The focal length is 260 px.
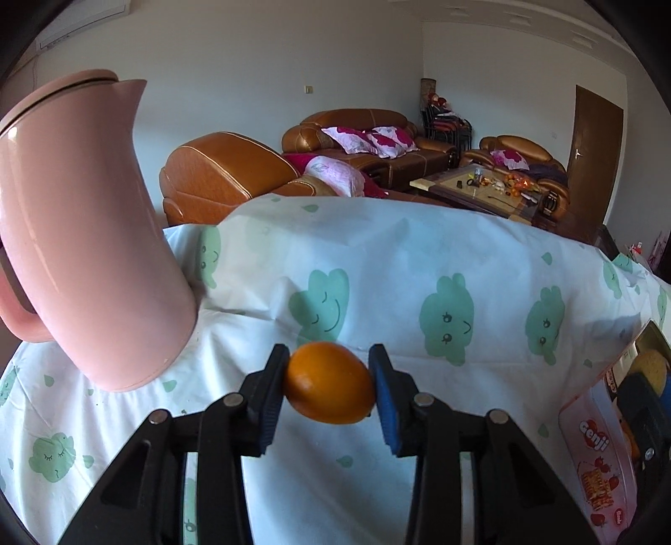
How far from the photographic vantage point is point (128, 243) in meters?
0.124

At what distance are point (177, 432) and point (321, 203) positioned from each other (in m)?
0.196

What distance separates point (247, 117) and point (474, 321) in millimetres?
2406

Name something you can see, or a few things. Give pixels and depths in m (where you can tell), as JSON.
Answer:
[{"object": "cloud-print tablecloth", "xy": [419, 268], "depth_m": 0.179}, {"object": "orange fruit", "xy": [329, 387], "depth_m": 0.091}, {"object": "tall pink kettle", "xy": [79, 234]}]

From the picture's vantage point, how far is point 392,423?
0.236 feet

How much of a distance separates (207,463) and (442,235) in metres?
0.196

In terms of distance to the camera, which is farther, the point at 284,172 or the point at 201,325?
the point at 284,172

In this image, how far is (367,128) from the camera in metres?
2.408

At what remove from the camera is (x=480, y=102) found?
8.769 ft

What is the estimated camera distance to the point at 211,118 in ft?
5.310

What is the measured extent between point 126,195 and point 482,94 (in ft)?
14.968

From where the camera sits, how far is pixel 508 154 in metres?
2.387

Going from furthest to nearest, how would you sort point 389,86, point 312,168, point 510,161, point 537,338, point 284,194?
point 389,86
point 510,161
point 312,168
point 284,194
point 537,338

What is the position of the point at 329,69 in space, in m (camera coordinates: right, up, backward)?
(0.018, 2.372, -2.053)

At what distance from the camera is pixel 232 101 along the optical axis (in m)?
1.657

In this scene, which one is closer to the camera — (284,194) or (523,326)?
(523,326)

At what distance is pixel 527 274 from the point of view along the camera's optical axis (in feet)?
0.524

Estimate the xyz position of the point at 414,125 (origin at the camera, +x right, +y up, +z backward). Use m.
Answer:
(1.291, 2.407, -3.114)
